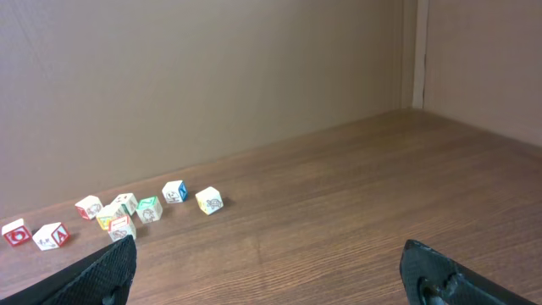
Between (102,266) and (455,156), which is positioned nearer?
(102,266)

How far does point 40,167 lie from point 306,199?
1.767ft

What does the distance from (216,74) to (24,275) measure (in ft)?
1.485

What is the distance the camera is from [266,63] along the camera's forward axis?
58.1 centimetres

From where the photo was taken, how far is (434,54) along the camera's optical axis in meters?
0.615

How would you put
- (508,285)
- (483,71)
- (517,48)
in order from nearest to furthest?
1. (508,285)
2. (517,48)
3. (483,71)

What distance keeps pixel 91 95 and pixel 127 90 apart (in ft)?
0.214

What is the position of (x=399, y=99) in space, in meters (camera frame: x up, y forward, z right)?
(0.133, 0.697, 0.333)

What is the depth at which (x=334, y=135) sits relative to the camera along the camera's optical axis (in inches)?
24.84

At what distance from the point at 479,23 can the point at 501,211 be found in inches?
14.38

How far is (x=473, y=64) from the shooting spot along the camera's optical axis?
0.531m

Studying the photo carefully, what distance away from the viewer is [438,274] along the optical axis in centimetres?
7.5

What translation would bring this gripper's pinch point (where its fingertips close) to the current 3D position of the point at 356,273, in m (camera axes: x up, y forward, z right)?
(-0.098, 0.203, 0.096)

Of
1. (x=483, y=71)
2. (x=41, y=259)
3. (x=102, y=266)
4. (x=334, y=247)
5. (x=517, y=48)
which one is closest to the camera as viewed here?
(x=102, y=266)

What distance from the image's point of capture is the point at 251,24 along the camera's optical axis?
1.785ft

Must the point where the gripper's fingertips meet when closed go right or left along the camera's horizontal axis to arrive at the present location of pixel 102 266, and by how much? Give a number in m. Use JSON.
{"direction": "left", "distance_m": 0.046}

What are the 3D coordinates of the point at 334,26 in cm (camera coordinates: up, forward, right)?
(26.8, 58.6, 14.1)

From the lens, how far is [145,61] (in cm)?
52.3

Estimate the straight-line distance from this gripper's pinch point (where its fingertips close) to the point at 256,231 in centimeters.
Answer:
30.4

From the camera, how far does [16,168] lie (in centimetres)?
54.1

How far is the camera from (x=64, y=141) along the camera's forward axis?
544 mm

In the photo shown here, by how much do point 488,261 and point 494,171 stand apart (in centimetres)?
19.3

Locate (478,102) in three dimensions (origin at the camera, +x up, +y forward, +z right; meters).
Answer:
(0.099, 0.541, 0.417)

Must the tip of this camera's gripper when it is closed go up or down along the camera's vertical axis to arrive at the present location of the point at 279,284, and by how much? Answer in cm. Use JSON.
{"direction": "down", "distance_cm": 11.2}

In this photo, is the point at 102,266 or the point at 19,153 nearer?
the point at 102,266

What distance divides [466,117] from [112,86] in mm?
721

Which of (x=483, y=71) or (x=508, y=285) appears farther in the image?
(x=483, y=71)
